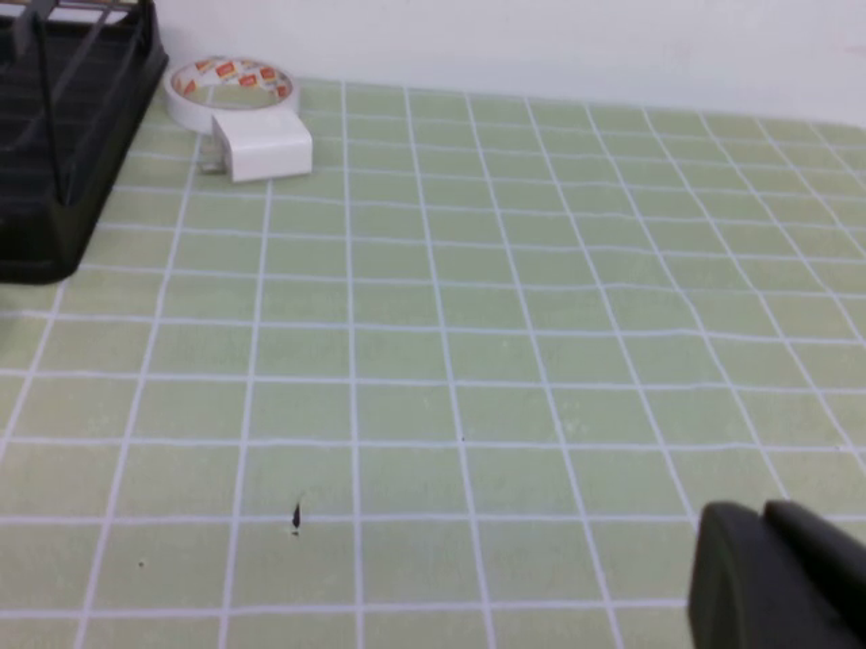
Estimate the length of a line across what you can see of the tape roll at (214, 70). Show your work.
True span ≈ 9.4 cm
Opposite edges: (166, 106), (288, 75)
Span in the image = √((288 − 166)² + (106 − 75)²) = 126 px
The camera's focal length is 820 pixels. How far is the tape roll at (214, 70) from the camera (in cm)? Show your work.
Depth = focal length × true span ÷ span in the image = 820 × 9.4 ÷ 126 = 61.2 cm
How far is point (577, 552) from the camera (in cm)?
34.9
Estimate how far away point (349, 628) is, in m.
0.309
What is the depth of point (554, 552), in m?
0.348
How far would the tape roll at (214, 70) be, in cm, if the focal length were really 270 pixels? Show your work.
Depth = focal length × true span ÷ span in the image = 270 × 9.4 ÷ 126 = 20.1 cm
